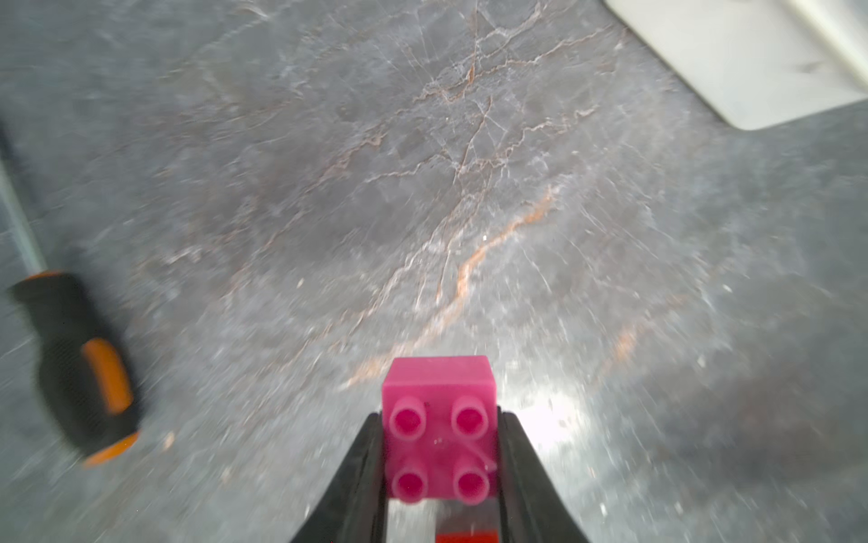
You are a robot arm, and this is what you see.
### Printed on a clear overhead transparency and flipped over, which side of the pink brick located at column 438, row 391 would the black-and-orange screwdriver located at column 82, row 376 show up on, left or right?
right

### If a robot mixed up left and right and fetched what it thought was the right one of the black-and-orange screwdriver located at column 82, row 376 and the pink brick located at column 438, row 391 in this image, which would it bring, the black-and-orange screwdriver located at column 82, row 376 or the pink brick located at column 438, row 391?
the black-and-orange screwdriver

